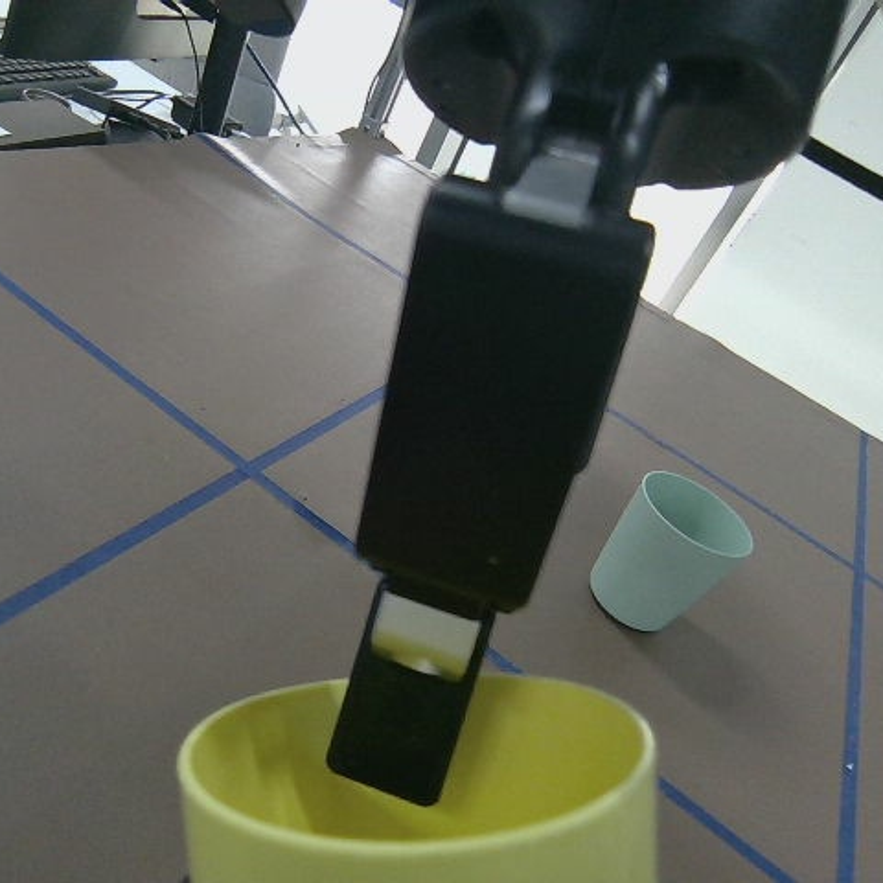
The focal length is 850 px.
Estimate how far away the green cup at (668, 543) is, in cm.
54.9
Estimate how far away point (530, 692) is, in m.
0.17
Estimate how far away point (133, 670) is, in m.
0.39
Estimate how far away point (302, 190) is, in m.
0.96
